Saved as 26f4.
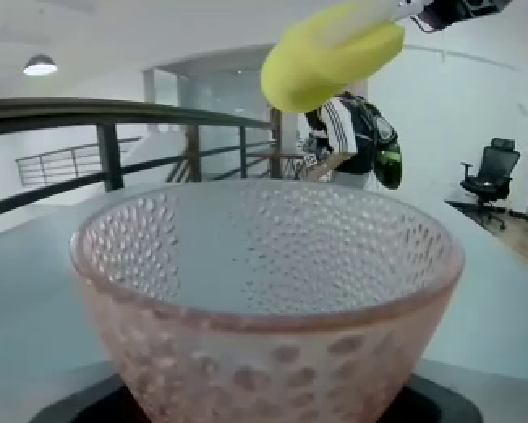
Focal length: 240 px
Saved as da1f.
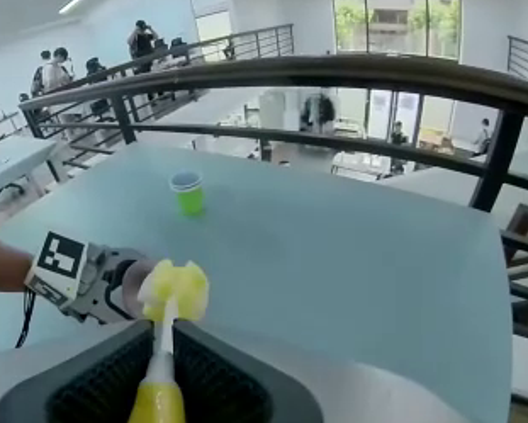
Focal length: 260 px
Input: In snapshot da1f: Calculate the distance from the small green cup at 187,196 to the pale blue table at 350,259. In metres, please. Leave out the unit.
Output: 0.34
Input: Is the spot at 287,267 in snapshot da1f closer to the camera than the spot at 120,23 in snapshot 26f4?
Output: yes
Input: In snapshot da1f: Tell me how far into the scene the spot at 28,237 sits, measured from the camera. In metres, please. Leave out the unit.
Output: 0.48
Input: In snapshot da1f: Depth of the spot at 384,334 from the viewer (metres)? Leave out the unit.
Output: 0.37
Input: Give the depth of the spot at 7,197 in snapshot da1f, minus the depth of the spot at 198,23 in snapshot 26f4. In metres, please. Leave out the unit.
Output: -1.10
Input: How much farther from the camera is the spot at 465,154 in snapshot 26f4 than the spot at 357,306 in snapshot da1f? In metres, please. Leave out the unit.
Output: 2.60
